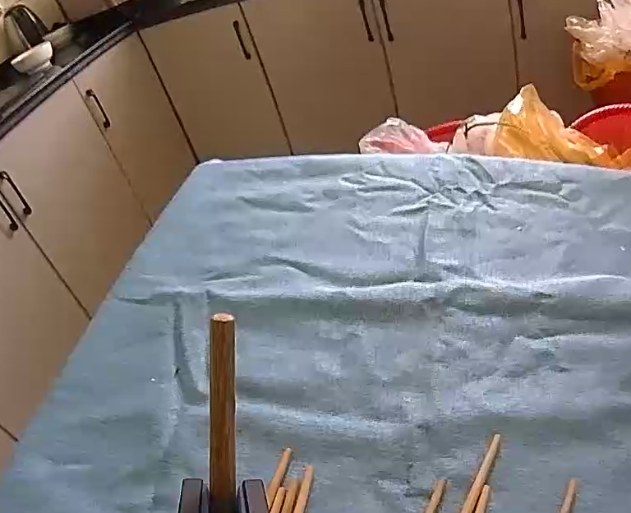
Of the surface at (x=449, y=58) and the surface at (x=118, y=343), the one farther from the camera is the surface at (x=449, y=58).
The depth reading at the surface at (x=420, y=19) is 124 cm.
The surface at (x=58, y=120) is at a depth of 111 cm.
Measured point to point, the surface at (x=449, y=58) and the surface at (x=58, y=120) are 103 cm apart.
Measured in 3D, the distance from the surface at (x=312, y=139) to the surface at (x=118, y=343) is 128 cm.
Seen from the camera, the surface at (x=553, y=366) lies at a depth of 31 cm.
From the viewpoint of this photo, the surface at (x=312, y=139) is 159 cm away.
